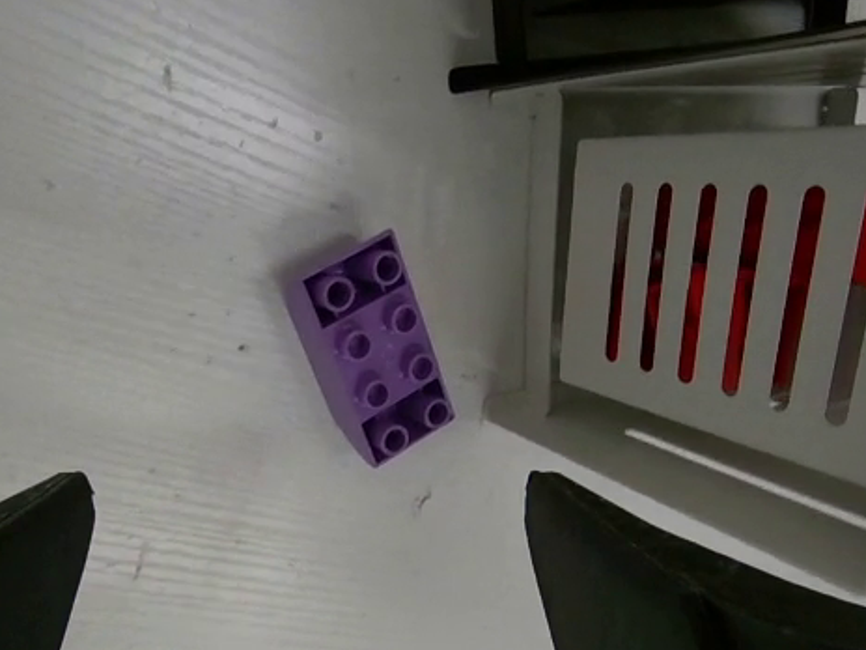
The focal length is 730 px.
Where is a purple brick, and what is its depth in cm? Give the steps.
Location: (353, 305)
Edges: (334, 250), (403, 451)
Apparent span = sqrt((403 - 334)**2 + (451 - 250)**2) = 213 px
Real span ~ 6.3 cm
Distance = focal length * real span / apparent span = 730 * 6.3 / 213 = 21.6 cm
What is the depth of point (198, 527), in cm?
22.0
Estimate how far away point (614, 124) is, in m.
0.238
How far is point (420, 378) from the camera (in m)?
0.215
